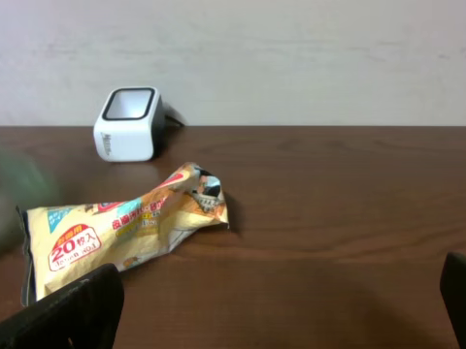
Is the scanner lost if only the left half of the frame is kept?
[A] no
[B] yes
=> [A]
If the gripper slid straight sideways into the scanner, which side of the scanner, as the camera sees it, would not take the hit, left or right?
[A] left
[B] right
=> [A]
